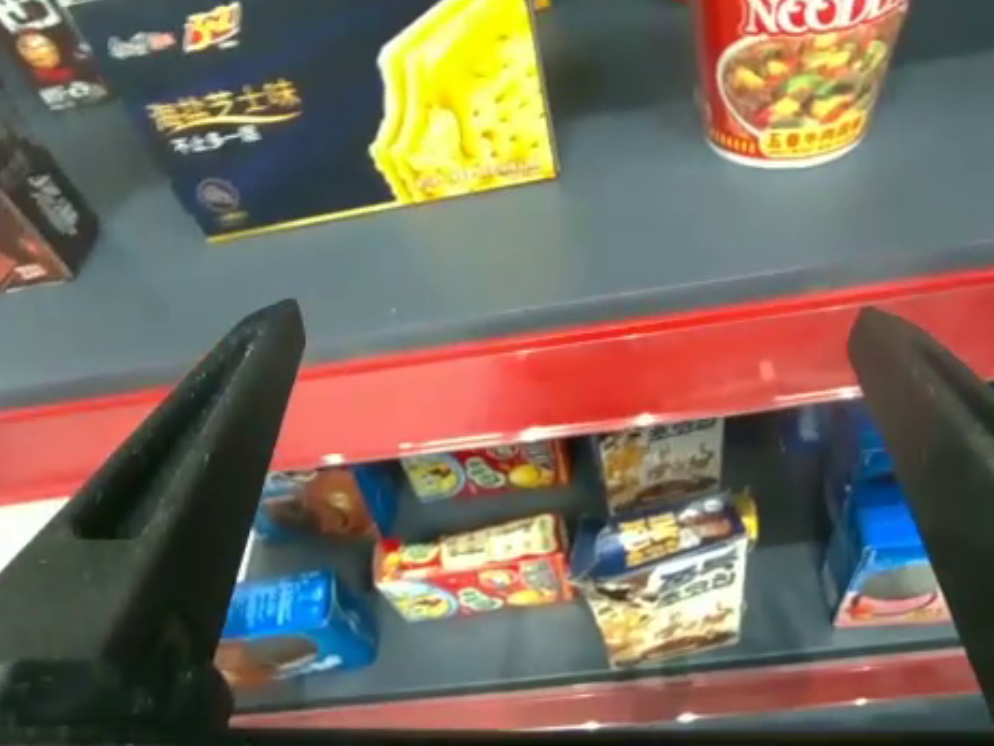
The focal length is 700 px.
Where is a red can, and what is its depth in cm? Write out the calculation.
Position in the image: (801, 29)
Endpoints: (702, 69), (885, 69)
Size in the image = 885 - 702 = 183 px
Real size: about 6.5 cm
Distance = focal length * real size / size in the image = 700 * 6.5 / 183 = 24.9 cm
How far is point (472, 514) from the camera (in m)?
0.62
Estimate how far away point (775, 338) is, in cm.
24.4
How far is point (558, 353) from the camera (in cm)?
24.9
